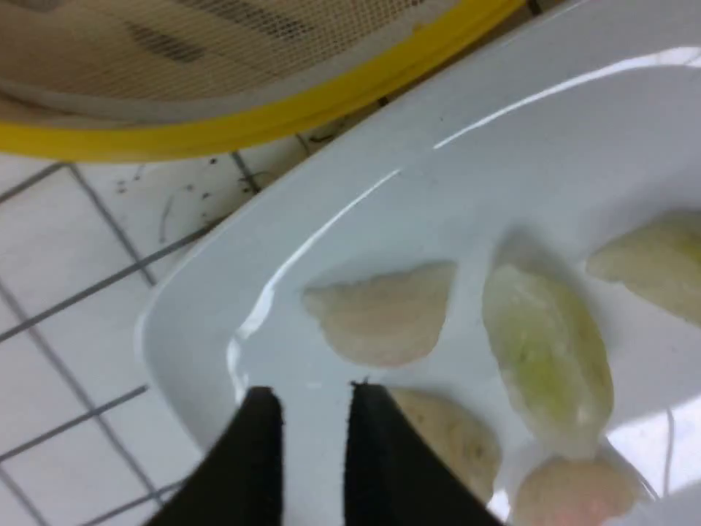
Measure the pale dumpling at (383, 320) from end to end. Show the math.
Physical size ~ 3.9 cm
Edges: (324, 333), (446, 308)
Apparent size = sqrt((446 - 324)**2 + (333 - 308)**2) = 125 px
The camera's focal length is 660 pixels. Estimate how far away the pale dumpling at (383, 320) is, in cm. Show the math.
Depth = focal length * physical size / apparent size = 660 * 3.9 / 125 = 20.6 cm
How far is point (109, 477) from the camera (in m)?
0.24
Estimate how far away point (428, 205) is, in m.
0.18
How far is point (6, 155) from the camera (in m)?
0.20
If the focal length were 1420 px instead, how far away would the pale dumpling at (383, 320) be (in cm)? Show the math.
Depth = focal length * physical size / apparent size = 1420 * 3.9 / 125 = 44.3 cm
